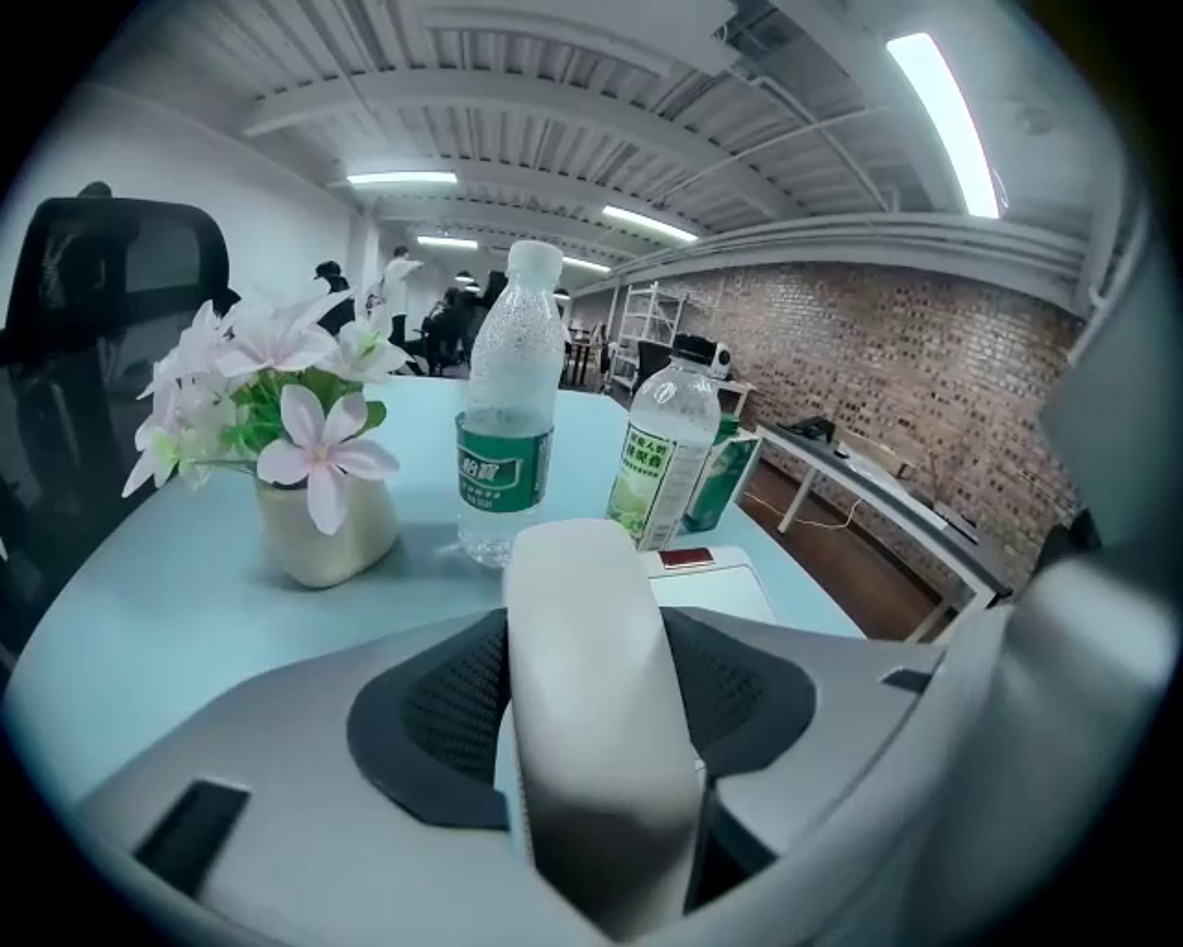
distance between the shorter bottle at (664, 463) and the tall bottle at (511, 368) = 11.6 centimeters
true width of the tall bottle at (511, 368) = 5.8 centimeters
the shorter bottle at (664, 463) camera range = 18.6 centimeters
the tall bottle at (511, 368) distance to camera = 15.6 centimeters
